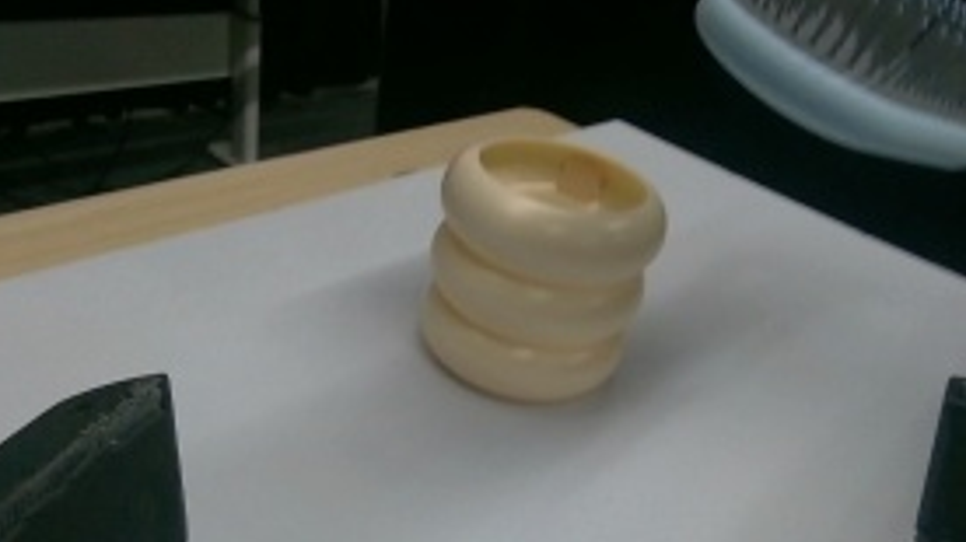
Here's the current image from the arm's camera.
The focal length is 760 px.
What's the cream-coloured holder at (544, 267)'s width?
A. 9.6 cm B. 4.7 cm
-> A.
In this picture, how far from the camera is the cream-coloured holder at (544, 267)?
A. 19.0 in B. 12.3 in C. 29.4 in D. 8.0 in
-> B.
